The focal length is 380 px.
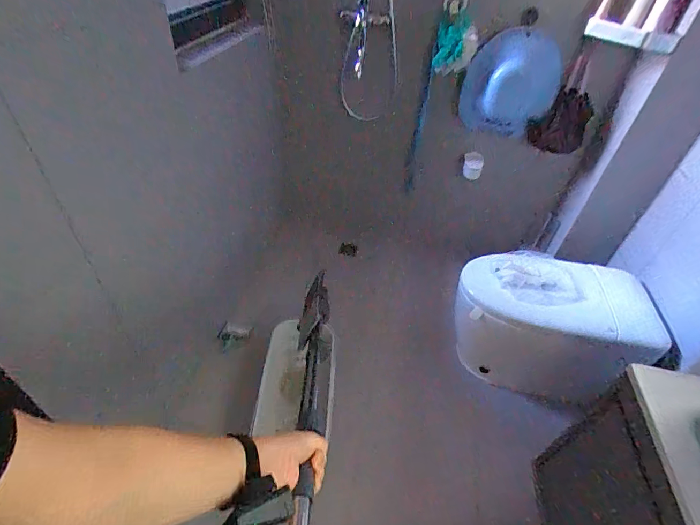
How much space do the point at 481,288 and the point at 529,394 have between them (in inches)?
17.30

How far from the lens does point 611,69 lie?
4.317 ft

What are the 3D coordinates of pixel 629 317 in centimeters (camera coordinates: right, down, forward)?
(94.6, 18.5, 129.5)

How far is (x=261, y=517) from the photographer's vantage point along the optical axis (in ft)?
1.28

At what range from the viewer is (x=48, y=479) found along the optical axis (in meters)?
0.26

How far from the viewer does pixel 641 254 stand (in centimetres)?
153.7

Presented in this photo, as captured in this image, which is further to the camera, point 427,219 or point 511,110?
point 427,219

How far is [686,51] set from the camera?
3.783ft

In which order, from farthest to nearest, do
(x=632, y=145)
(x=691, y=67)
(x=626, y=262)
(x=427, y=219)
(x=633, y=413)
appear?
(x=427, y=219) > (x=626, y=262) > (x=632, y=145) > (x=691, y=67) > (x=633, y=413)

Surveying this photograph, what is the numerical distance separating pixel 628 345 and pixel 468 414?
0.61m

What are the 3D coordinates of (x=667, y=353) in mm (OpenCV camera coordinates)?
(1047, 299, 1264)

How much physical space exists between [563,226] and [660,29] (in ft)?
2.53

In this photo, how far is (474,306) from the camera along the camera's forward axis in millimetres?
1416

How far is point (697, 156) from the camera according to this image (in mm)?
1322

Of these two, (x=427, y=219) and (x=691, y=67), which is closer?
(x=691, y=67)

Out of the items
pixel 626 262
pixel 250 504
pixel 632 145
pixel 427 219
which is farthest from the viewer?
pixel 427 219

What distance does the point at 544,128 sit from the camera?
5.054 feet

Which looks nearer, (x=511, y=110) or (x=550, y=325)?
(x=550, y=325)

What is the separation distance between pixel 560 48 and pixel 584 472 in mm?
1340

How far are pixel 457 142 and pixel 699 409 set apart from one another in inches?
48.61

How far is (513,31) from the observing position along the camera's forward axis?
1.29 metres

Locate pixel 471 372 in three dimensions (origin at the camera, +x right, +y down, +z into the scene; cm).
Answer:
(49.3, 44.7, 155.7)

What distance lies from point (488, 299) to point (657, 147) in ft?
2.67
